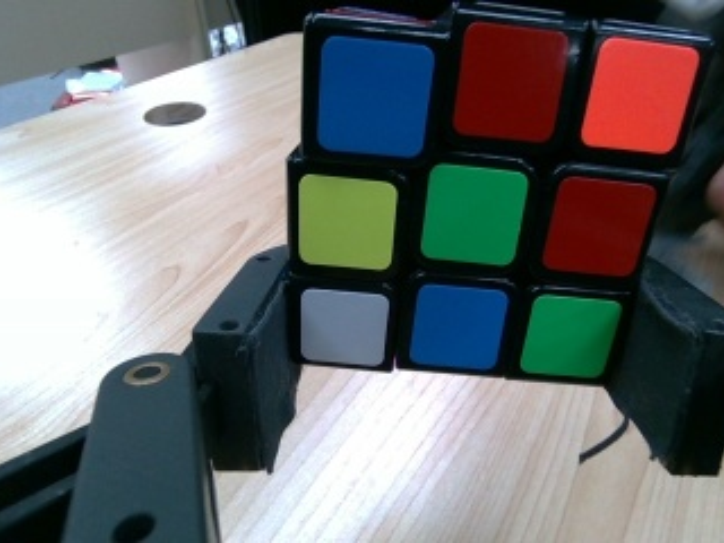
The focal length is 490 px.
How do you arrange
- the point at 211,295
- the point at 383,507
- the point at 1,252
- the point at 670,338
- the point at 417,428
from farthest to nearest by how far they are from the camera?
the point at 1,252 → the point at 211,295 → the point at 417,428 → the point at 383,507 → the point at 670,338

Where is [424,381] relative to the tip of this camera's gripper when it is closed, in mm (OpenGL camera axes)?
(9, -44, -95)

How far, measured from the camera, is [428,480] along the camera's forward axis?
17.3 centimetres

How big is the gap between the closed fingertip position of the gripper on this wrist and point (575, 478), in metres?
0.112

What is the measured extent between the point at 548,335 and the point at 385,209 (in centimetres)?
3.7

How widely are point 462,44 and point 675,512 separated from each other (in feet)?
0.571

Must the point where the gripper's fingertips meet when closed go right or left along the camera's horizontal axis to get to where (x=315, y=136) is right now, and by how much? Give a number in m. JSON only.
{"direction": "left", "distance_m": 0.025}

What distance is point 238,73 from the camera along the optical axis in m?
0.494

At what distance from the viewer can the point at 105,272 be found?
26.2 cm

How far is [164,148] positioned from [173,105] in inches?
3.28

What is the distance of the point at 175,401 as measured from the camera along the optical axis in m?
0.065

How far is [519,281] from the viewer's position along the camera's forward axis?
0.084m

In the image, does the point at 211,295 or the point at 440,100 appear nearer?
the point at 440,100

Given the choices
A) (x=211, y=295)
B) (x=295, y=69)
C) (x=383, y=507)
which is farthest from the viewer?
(x=295, y=69)

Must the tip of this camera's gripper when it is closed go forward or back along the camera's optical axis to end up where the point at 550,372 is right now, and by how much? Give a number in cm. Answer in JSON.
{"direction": "back", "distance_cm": 2.3}

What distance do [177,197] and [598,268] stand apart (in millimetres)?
287

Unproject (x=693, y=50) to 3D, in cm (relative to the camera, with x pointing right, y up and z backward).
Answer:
(4.9, 3.2, -6.8)

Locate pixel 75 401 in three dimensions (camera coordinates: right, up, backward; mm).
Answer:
(-113, -52, -202)

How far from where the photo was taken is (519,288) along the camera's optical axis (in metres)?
0.083

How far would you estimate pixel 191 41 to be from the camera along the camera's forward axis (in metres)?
1.710

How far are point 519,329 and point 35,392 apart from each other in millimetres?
203

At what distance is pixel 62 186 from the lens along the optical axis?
329 mm

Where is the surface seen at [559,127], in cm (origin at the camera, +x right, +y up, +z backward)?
(3.1, 2.2, -7.3)

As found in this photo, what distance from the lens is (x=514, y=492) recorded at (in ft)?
0.552

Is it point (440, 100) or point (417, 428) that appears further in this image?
point (417, 428)

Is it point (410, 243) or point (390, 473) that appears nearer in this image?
point (410, 243)

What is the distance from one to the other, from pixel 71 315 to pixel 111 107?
261 mm
